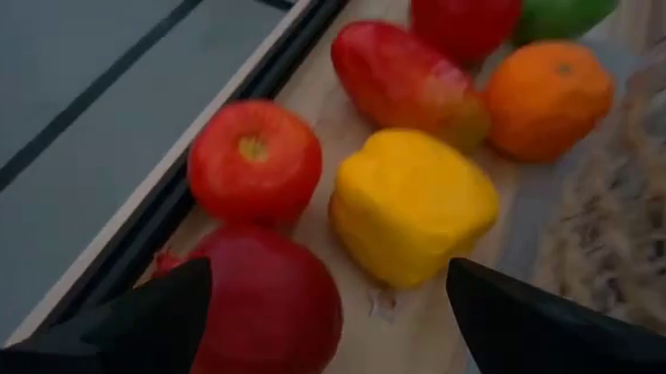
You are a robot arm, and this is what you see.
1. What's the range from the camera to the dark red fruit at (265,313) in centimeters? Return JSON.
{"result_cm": 12.5}
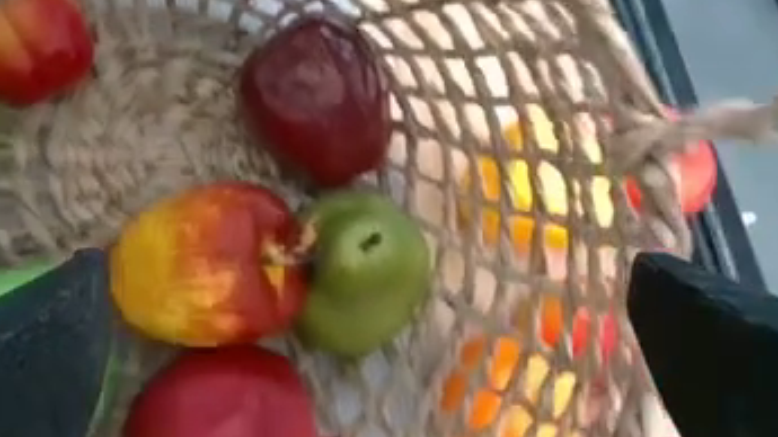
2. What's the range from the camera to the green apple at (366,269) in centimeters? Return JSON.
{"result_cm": 31.1}
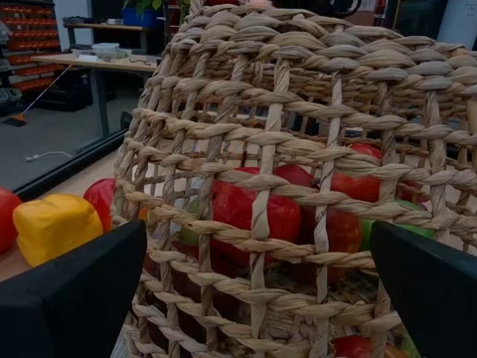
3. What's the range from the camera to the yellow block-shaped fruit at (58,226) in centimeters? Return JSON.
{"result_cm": 30.3}
